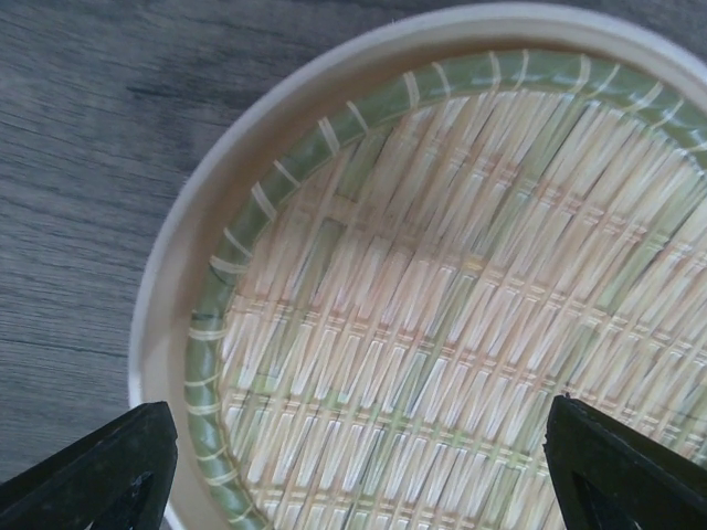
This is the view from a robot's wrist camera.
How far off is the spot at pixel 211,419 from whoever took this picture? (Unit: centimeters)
Maybe 12.0 centimeters.
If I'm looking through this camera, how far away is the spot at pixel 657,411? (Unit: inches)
About 5.7 inches.
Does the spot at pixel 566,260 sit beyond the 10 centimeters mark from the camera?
Yes
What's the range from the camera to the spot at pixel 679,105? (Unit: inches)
Roughly 4.4 inches from the viewpoint.
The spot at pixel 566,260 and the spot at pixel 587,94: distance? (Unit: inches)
Looks like 1.8 inches.
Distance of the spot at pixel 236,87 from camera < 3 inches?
No
